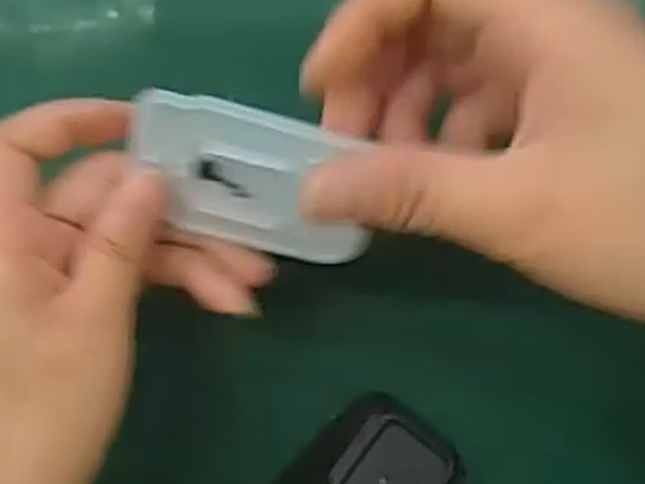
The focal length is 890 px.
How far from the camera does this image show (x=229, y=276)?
0.908 ft

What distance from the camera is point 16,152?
9.81 inches

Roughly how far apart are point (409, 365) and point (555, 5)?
140mm

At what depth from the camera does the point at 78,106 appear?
0.259 meters

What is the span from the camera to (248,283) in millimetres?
277

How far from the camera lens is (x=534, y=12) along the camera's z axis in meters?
0.229

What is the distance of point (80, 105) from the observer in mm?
259

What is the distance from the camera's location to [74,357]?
235 mm

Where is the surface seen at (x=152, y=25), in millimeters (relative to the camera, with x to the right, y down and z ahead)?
(-60, -76, 315)

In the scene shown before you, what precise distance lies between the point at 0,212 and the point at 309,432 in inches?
5.65

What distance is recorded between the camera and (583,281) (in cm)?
23.3

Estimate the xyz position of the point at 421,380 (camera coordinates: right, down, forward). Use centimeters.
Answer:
(3.0, 4.8, 32.9)

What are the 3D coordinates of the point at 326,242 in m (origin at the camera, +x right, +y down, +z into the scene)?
(-0.001, 0.001, 0.274)
